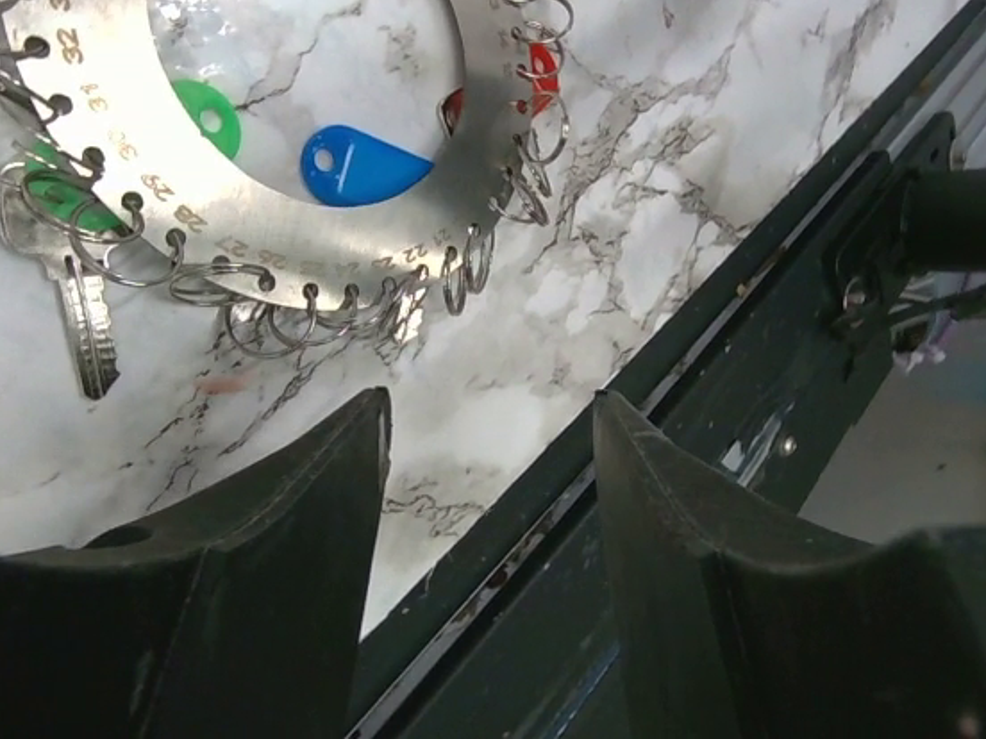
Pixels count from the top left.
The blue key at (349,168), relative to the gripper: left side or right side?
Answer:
left
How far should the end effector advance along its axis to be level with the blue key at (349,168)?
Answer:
around 7.4 cm
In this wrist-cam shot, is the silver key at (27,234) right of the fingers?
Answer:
no
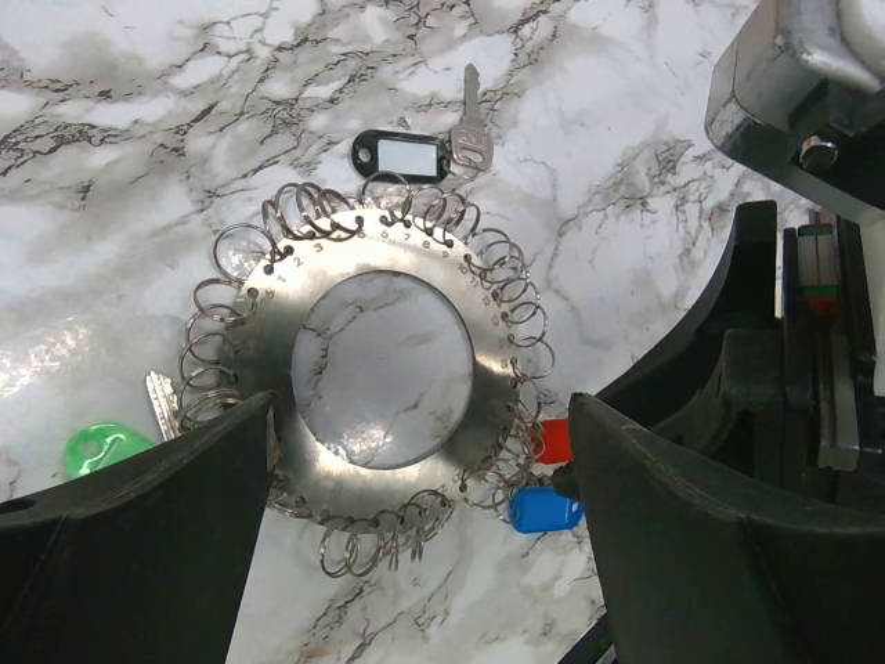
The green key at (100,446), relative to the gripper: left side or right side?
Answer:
left
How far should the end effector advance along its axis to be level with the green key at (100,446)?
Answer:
around 0.8 cm
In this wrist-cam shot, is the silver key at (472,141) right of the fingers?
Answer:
yes
